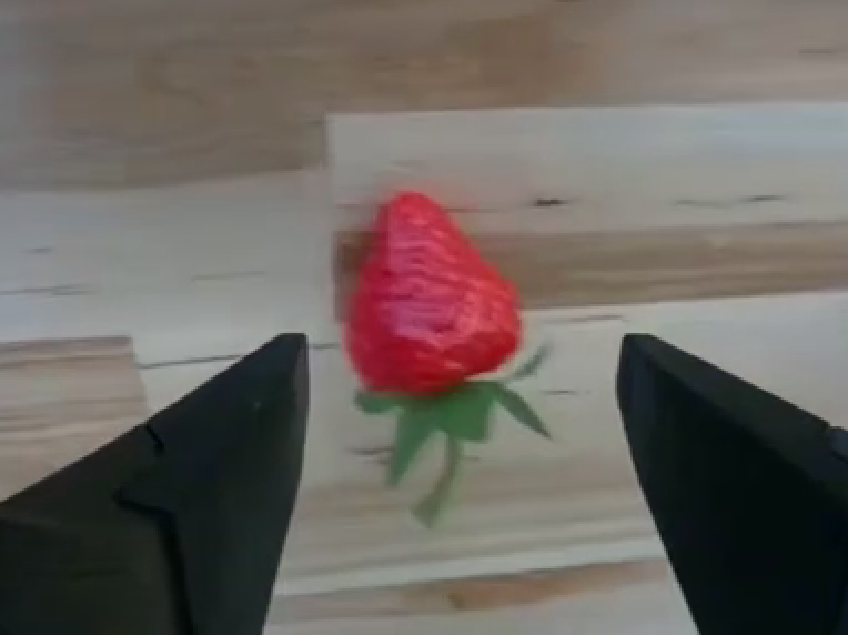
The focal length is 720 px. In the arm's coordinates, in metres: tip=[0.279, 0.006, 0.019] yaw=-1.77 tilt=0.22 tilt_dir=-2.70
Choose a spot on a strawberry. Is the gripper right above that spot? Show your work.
Strawberry: pixel (436, 314)
Where the gripper would land: (470, 340)
Gap right in the picture ≈ -0.006 m
Gap up in the picture ≈ 0.004 m
Picture right, in the arm's axes = (cos(yaw), sin(yaw)) = (cos(-1.77), sin(-1.77)) = (-0.198, -0.980)
Picture up, in the arm's axes = (-sin(yaw), cos(yaw)) = (0.980, -0.198)
Move = gap right × picture right + gap up × picture up = -0.006 × (-0.198, -0.980) + 0.004 × (0.980, -0.198) = (0.005, 0.005) m
Goal = tip + move = (0.279, 0.006) + (0.005, 0.005) = (0.284, 0.011) m
Length of the move = √(0.005² + 0.005²) = 0.007 m
Lined up (within 0.02 m)? 0.007 < 0.02, so yes
